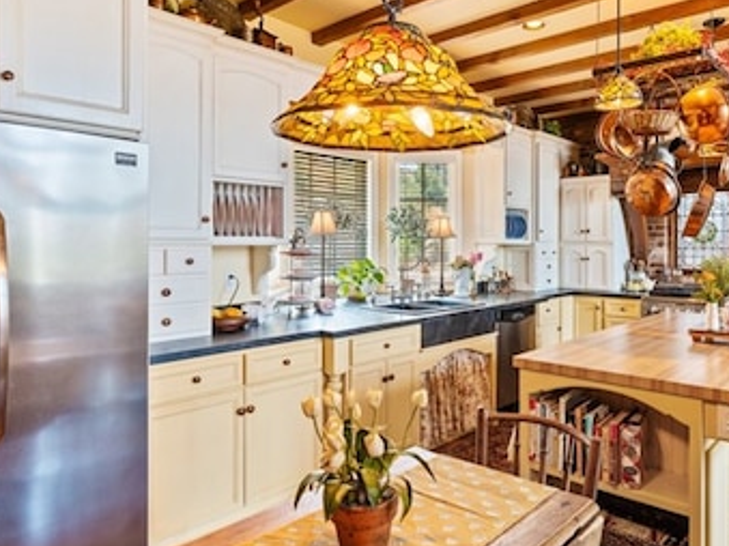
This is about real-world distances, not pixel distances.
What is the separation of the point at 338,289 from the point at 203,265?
1.34 metres

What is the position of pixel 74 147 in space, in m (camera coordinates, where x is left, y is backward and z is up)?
(0.99, -2.09, 0.44)

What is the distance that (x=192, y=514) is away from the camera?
265cm

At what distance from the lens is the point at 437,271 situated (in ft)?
16.1

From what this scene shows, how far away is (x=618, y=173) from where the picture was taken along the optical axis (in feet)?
17.4

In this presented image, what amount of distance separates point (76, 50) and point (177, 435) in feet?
5.17

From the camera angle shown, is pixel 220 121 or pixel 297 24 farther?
pixel 297 24

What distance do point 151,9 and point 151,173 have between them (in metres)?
0.77

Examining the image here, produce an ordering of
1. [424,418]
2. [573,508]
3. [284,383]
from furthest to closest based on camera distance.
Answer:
[424,418], [284,383], [573,508]

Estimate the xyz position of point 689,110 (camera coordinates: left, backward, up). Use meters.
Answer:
(-1.43, -2.37, 0.71)

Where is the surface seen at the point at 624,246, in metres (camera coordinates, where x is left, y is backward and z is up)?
(-2.70, -5.67, 0.28)

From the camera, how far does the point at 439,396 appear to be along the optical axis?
3.82 meters

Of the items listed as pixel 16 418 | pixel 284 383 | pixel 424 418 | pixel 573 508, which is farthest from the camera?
pixel 424 418

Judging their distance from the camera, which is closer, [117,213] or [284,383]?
[117,213]

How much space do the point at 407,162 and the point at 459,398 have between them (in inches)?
76.0

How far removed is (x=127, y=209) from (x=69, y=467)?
0.92m

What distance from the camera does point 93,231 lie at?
2133 millimetres

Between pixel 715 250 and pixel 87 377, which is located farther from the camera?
pixel 715 250

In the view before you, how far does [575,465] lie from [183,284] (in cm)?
199

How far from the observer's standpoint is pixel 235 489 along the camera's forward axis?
2789 millimetres

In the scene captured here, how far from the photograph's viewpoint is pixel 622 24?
349cm

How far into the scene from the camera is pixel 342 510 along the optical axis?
1.17m

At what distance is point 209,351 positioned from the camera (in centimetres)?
264
